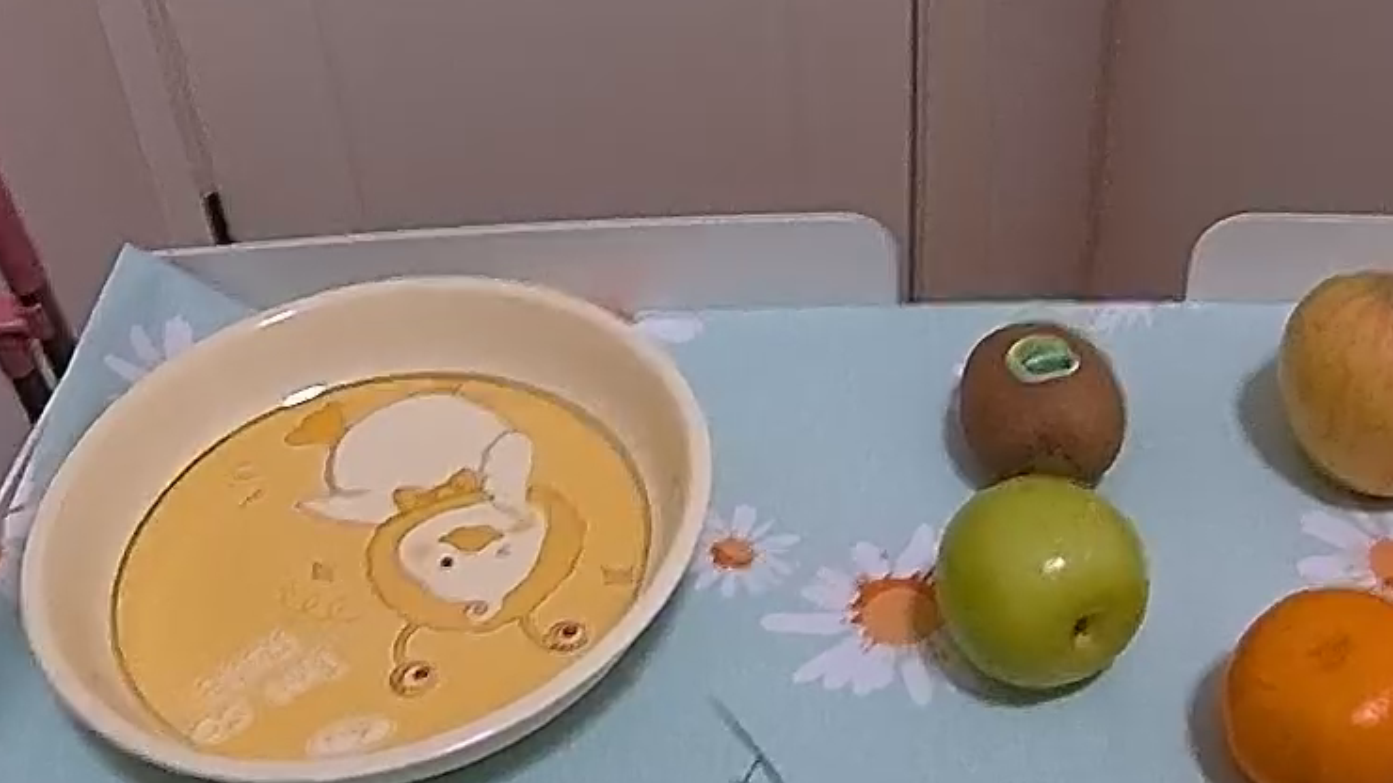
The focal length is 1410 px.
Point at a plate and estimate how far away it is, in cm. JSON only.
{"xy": [87, 495], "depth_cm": 40.6}
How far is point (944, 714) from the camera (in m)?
0.36
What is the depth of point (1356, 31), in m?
0.71
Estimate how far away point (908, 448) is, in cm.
44.0
